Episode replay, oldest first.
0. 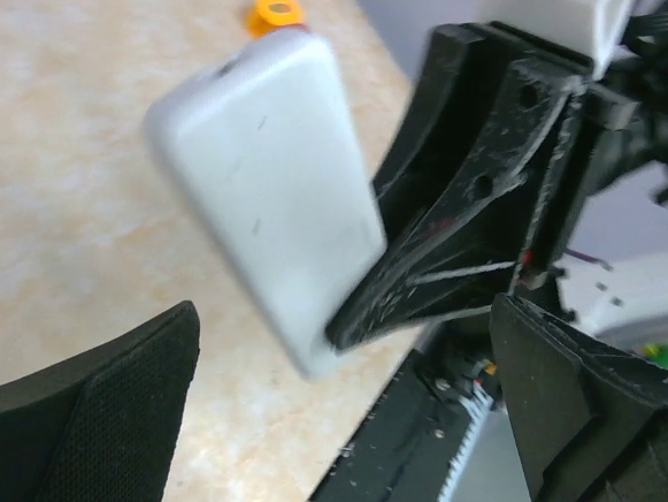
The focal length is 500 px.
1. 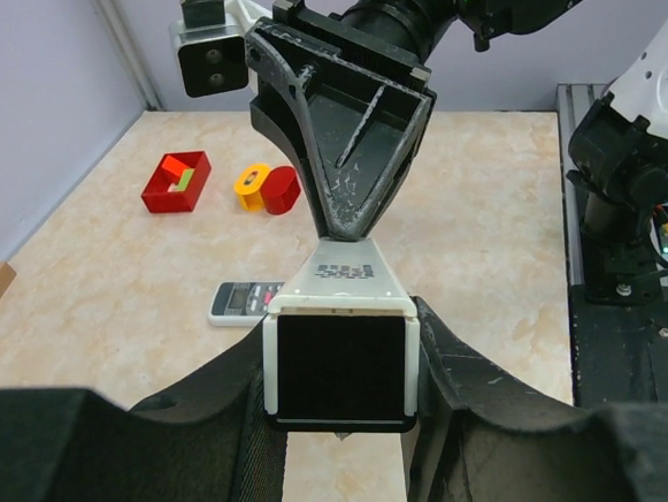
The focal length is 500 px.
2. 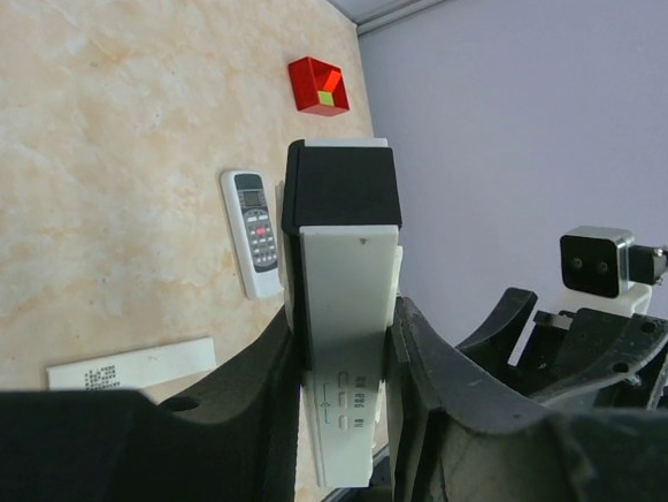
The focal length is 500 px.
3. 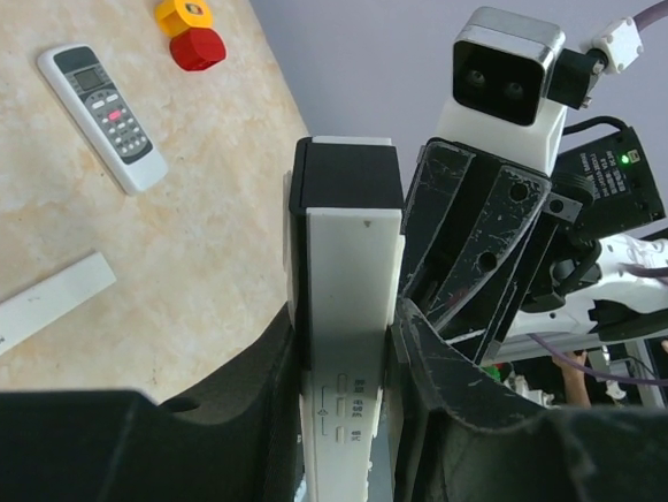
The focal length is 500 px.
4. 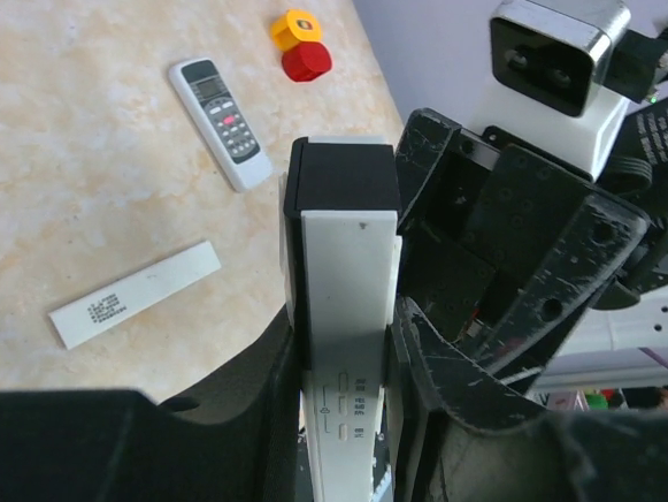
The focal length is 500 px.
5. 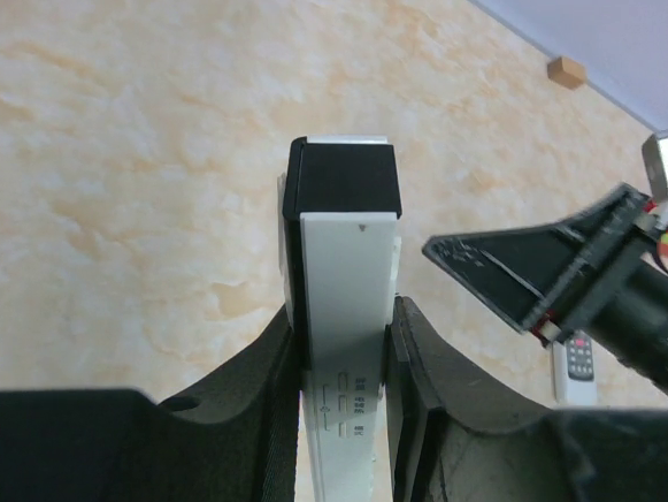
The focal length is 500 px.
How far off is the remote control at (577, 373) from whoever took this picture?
about 53.6 cm

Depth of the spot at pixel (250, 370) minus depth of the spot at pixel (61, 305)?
about -24.2 cm

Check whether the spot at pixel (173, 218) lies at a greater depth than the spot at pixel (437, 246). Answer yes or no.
yes

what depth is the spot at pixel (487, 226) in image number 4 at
about 19.9 cm

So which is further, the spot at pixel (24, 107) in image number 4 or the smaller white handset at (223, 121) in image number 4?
the smaller white handset at (223, 121) in image number 4

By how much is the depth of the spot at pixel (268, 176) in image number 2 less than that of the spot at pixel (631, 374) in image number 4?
21.5 cm

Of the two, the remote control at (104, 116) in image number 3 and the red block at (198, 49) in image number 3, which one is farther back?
the red block

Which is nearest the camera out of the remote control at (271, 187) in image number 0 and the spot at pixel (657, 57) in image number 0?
the remote control at (271, 187) in image number 0

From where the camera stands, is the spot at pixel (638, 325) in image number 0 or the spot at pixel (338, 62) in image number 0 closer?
the spot at pixel (638, 325) in image number 0

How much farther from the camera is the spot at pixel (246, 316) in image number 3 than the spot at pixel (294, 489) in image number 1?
14.4 cm

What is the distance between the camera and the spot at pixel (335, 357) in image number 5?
about 12.0 cm

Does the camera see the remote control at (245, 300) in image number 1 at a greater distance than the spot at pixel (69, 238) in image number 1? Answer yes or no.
no

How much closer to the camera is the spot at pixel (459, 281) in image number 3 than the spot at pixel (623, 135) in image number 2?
52.9 cm

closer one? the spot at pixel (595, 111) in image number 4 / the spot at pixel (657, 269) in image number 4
the spot at pixel (595, 111) in image number 4

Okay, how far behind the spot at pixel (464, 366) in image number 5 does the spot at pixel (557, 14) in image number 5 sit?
about 54.8 cm

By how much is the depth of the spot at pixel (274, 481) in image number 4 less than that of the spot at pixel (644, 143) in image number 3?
60.8 cm

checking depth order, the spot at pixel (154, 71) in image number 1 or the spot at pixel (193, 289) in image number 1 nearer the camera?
the spot at pixel (193, 289) in image number 1

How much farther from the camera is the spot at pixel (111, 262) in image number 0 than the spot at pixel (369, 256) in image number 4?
28.1 cm

